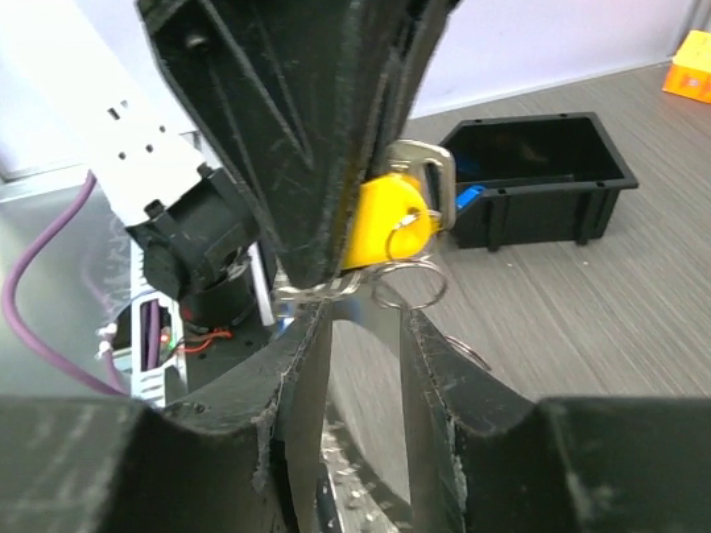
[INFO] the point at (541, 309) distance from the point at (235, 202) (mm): 280
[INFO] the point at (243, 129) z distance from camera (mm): 142
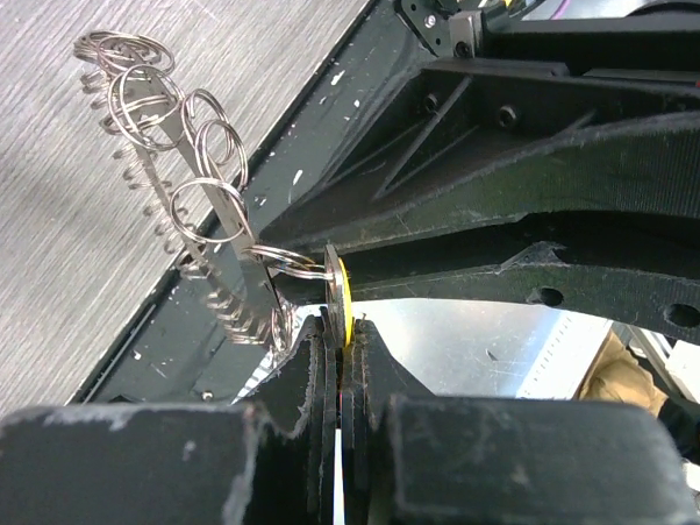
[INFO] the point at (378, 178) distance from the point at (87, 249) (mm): 279
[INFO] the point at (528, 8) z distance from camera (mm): 504
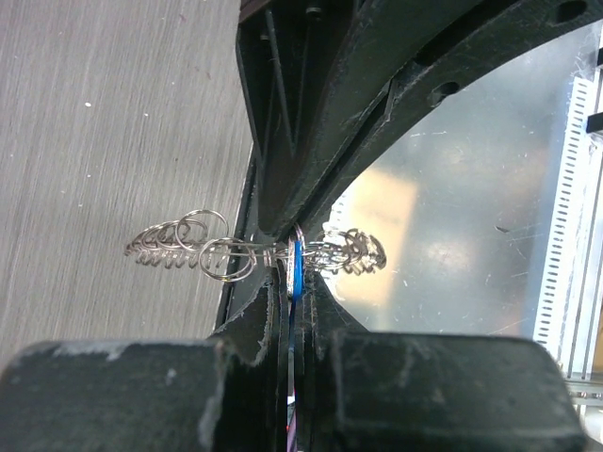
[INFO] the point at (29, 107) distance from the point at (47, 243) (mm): 149
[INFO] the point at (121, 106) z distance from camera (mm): 422
